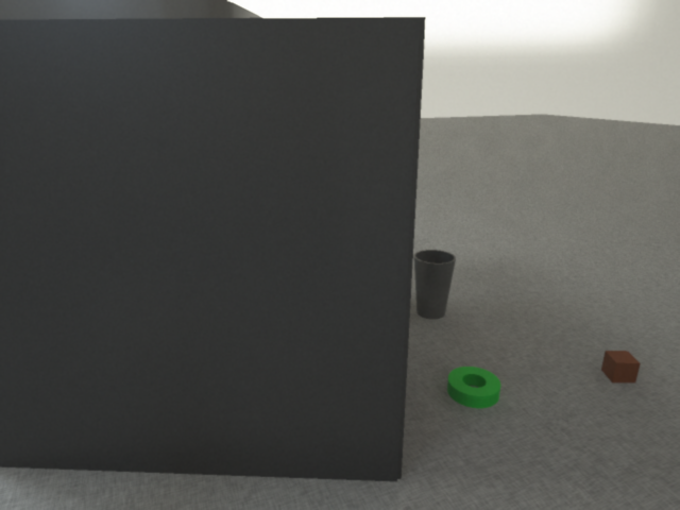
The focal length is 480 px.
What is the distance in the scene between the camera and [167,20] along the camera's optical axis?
14.75 inches

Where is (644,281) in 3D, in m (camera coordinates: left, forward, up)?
(-0.654, 1.036, -0.056)

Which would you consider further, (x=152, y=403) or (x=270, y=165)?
(x=152, y=403)

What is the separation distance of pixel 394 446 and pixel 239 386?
0.173 metres

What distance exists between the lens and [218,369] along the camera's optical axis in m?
0.482

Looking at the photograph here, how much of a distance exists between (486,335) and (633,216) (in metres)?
1.019

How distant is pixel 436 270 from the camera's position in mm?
829

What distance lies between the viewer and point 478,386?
26.70 inches

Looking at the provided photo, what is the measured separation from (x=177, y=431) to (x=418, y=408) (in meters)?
0.302

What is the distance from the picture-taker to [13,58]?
390mm

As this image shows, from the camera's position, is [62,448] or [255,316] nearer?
[255,316]

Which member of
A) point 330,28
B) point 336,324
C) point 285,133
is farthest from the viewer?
point 336,324

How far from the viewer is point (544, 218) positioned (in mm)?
1505

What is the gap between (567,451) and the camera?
562 mm

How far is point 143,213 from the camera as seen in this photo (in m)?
0.429

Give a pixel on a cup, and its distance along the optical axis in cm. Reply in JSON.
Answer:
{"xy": [432, 282], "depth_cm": 83.9}

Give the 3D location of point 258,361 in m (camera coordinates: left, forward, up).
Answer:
(0.080, 0.476, -0.106)

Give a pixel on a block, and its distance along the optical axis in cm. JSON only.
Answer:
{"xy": [621, 367], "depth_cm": 67.9}

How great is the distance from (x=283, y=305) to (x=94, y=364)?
0.208m
